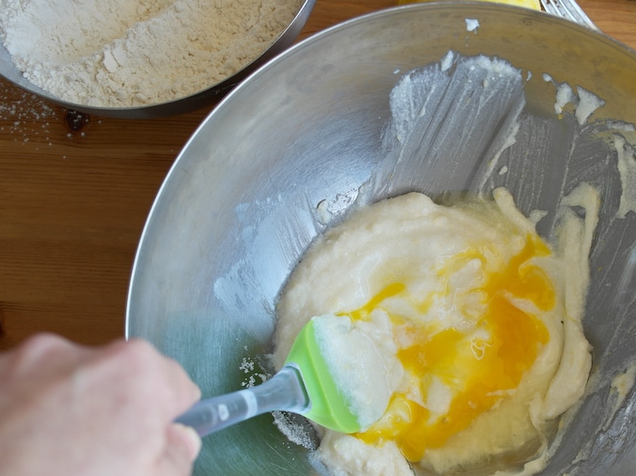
Determine the distance from the pale yellow batter at pixel (x=450, y=341) to the green silicone spatula at pixel (x=292, y=392). Give it in centimetres. ~10.3 centimetres
Give me a length estimate for the broken egg yolk at pixel (x=465, y=347). Give it in centimetres. ~14.4 centimetres
What's the length of the vector from the spatula head at pixel (x=321, y=384) to the broken egg yolk at pixel (x=465, y=347)? Give it in centimetres. ~9.1 centimetres
From the camera, how far is the broken egg yolk at pixel (x=465, y=347)? Give it in centimetres. ~44.8 centimetres
